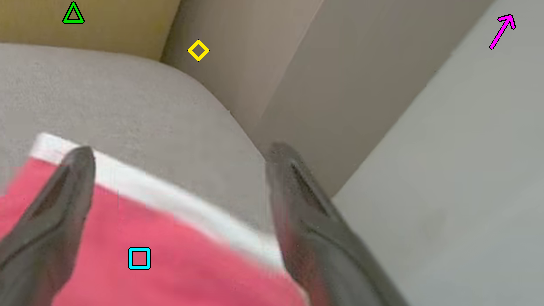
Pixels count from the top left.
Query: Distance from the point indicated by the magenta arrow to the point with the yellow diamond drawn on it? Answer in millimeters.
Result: Roughly 320 mm in a straight line.
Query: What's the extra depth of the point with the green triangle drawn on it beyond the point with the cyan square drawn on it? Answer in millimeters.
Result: The point with the green triangle drawn on it is 175 mm farther back.
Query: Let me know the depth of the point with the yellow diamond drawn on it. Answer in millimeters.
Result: Its depth is about 504 mm.
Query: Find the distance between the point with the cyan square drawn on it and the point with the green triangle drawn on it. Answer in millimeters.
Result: Looks like 300 mm.
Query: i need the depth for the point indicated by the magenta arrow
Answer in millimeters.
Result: About 477 mm from the camera.
